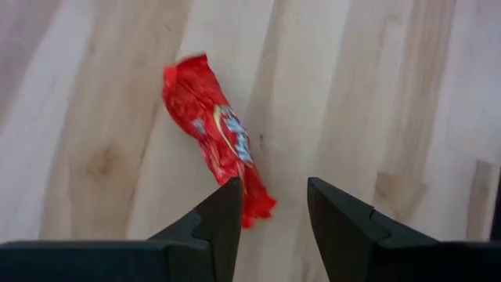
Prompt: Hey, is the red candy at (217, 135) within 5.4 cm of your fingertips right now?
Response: yes

